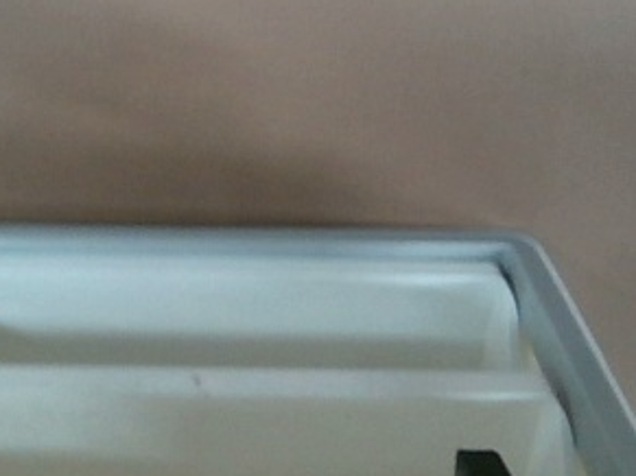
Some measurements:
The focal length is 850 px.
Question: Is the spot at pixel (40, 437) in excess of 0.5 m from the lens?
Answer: No

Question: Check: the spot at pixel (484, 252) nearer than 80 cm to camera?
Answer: Yes

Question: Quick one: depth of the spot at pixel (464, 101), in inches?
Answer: I'd estimate 13.0 in.

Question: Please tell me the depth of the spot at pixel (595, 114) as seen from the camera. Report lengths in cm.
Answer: 33.5 cm, roughly.

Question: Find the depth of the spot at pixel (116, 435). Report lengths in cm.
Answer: It's about 29.1 cm away.

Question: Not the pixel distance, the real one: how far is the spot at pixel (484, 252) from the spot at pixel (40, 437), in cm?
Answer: Around 18.6 cm.

